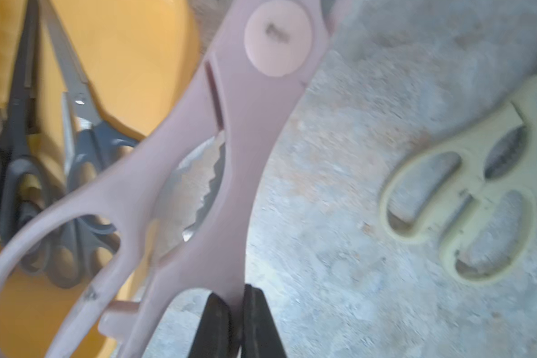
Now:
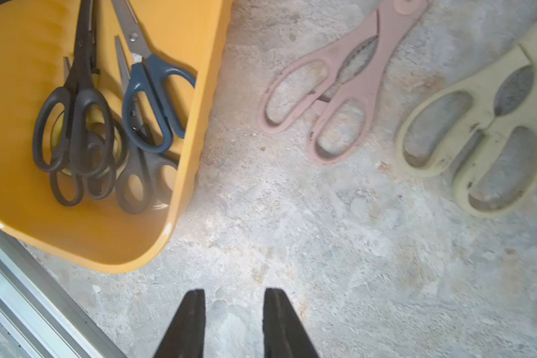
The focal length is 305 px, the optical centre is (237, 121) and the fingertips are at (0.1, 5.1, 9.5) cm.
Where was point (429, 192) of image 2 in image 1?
[414, 254]
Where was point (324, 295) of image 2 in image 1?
out of view
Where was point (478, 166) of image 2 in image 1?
[466, 233]
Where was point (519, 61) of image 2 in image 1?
[512, 122]
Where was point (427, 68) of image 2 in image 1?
[413, 123]
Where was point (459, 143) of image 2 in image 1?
[447, 210]
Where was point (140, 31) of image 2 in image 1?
[88, 93]
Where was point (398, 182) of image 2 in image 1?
[381, 244]
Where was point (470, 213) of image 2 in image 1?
[457, 281]
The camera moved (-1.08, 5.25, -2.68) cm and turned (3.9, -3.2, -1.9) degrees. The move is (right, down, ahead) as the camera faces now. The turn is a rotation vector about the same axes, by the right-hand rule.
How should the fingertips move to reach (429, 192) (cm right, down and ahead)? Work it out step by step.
Same point in image 1: (414, 254)
Lens distortion: small
Corrected for the turn = (414, 254) rotated by (-3.9, 3.2, 1.9) degrees = (439, 291)
Parallax in y = 291 − 192 = 99 px
Pixels from centre = 291 − 121 = 170 px
Depth = (focal length × move down − pixels from centre × move ahead) ÷ parallax = (305 × 5.25 − 170 × (-2.68)) ÷ 99 = (1601.25 − (-455.6)) ÷ 99 = 2056.85 ÷ 99 = 20.8 cm
Right of the camera ≈ 13.1 cm
Down from the camera ≈ 4.5 cm
From the fingertips = (right, down, depth) − fingertips = (13.1, 4.5, 20.8) − (0.1, 5.1, 9.5) = (13.0, -0.6, 11.3) cm
Would closing now pinch that exact spot? no
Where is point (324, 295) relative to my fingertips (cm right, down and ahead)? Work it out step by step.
Same point in image 1: out of view, so can't triangulate
Depth by eye ≈ 22.9 cm
Right of the camera ≈ 6.6 cm
Down from the camera ≈ 12.3 cm
From the fingertips = (right, down, depth) − fingertips = (6.6, 12.3, 22.9) − (0.1, 5.1, 9.5) = (6.5, 7.2, 13.4) cm
Would closing now pinch that exact spot? no
